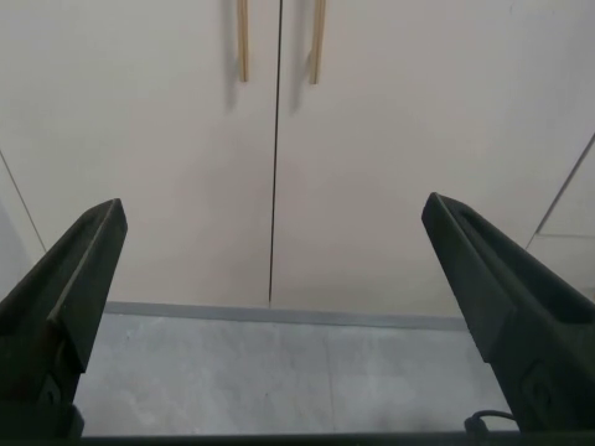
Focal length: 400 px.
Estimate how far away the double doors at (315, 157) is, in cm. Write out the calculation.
Physical size ≈ 79.9 cm
Edges: (3, 157), (578, 157)
Apparent size = 578 - 3 = 575 px
Depth = focal length · physical size / apparent size = 400 · 79.9 / 575 = 55.6 cm
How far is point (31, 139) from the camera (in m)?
0.563
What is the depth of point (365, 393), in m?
0.744
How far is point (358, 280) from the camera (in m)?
0.700
